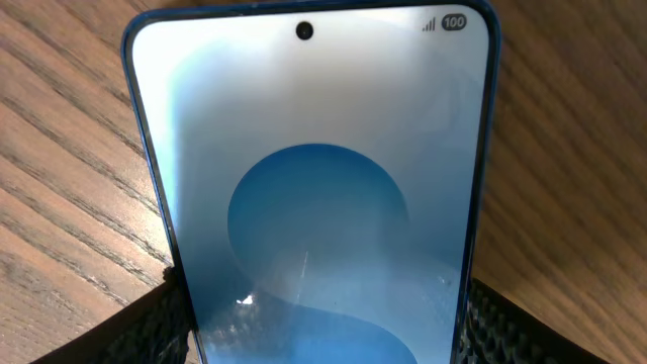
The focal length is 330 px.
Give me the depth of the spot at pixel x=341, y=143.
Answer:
roughly 6.9 centimetres
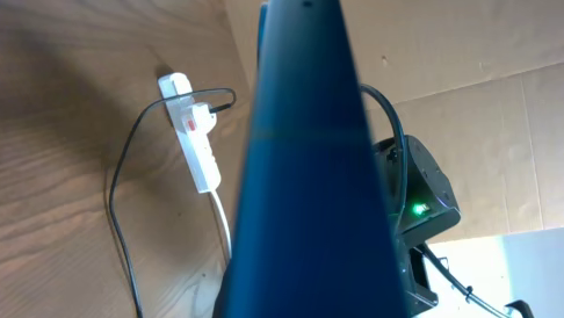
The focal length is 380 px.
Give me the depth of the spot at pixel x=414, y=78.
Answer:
roughly 89.5 centimetres
